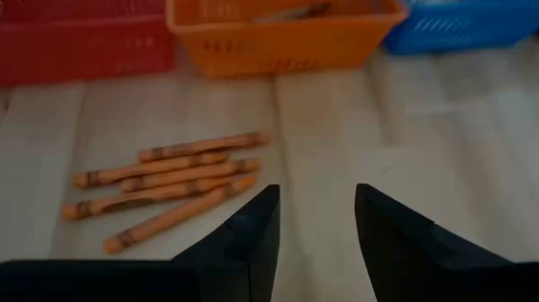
Input: how far to strafe and how far to raise or lower to aim at the red basket near <72, 23>
I need it in cm. Digits only. Use signs: + is right and down.
Output: [-13.4, -5.9]
Input: how far to strafe and how far to raise or lower to aim at the blue basket near <479, 10>
I need it in cm. Digits only. Use signs: + is right and down.
Output: [+12.6, -6.9]
Input: How far should the end effector advance along its axis to be level with the blue basket near <479, 10> (cm)? Digits only.
Output: 14.4
Input: Is the red basket near <72, 23> beyond where the jaws end up after a 20 cm advance along their pointing direction? Answer yes or no.
Output: no
